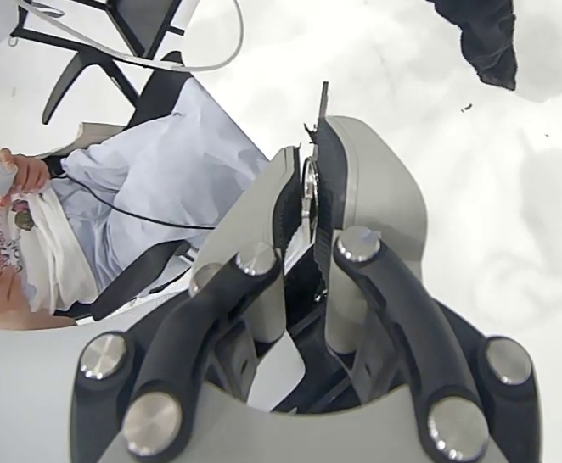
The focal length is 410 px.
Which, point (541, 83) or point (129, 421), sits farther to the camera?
point (541, 83)

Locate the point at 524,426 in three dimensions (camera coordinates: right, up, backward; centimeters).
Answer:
(3.9, -3.2, -6.8)

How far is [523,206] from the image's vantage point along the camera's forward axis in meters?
0.367

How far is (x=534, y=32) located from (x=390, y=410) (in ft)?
1.341

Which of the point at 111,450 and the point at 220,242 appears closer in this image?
the point at 111,450

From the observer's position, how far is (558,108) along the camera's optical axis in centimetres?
33.3

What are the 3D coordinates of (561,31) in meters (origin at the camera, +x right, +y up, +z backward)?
(0.259, 0.181, -0.318)

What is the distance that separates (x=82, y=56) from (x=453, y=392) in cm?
107.6

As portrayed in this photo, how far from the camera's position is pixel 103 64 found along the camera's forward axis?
0.940 m

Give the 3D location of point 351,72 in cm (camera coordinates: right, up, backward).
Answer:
(8.3, 19.5, -46.7)

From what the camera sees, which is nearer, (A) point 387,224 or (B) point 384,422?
(B) point 384,422

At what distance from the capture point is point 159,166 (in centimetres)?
70.3

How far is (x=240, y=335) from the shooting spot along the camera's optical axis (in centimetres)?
8.7

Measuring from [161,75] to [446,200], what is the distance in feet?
2.613

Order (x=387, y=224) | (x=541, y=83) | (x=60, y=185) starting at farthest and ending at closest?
1. (x=60, y=185)
2. (x=541, y=83)
3. (x=387, y=224)

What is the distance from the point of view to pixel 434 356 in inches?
2.80

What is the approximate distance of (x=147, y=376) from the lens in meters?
0.071

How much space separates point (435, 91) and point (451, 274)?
0.642 feet

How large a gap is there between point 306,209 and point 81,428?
0.069 meters

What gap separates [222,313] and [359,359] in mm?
34

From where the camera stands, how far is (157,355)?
0.240 feet

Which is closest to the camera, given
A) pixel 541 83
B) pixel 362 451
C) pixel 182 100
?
pixel 362 451

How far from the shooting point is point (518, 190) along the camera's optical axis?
368 millimetres
